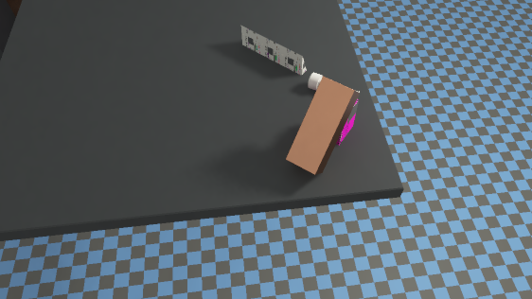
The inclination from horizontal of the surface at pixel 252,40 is 90°.
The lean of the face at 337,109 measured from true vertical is 45°.
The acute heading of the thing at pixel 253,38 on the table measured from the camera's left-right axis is 38°.
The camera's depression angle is 52°.
